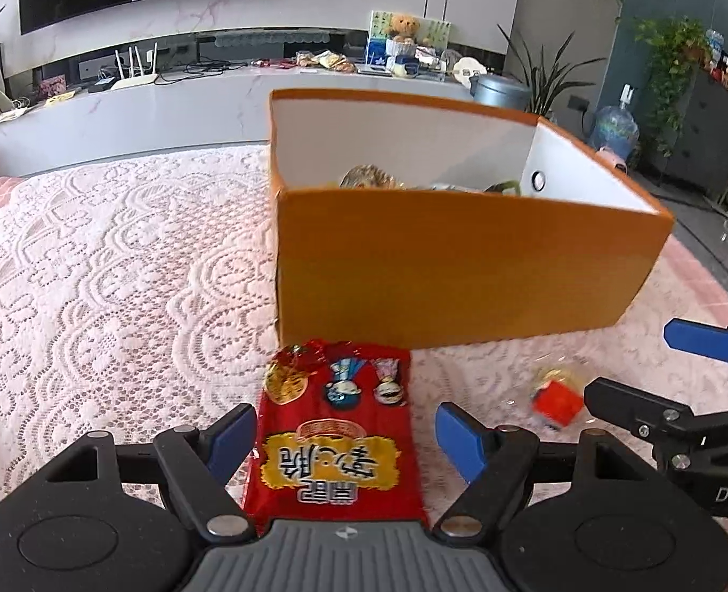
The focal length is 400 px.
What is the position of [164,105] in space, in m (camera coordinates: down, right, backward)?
(-0.781, -0.793, -1.332)

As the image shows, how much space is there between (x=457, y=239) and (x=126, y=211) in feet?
1.103

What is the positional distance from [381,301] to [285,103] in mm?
218

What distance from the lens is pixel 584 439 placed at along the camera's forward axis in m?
0.085

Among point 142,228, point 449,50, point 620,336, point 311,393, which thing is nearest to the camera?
point 311,393

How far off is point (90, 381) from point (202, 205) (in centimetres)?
21.9

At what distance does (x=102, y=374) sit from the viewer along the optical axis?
0.704 ft

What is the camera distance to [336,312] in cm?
22.4

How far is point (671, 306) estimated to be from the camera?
13.82 inches

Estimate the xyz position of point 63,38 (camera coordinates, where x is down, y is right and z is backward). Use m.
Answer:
(-1.206, -1.335, -1.116)

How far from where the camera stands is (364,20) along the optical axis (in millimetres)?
1505

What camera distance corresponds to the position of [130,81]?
1.283 meters

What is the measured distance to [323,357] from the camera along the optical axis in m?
0.219

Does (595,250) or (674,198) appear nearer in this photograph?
(595,250)

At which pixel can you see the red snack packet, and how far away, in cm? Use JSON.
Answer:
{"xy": [339, 449], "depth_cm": 17.8}

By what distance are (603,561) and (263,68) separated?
1.812 m

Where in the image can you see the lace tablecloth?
[120,290]

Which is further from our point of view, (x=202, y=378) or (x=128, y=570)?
(x=202, y=378)

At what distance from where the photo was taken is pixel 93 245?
311 mm
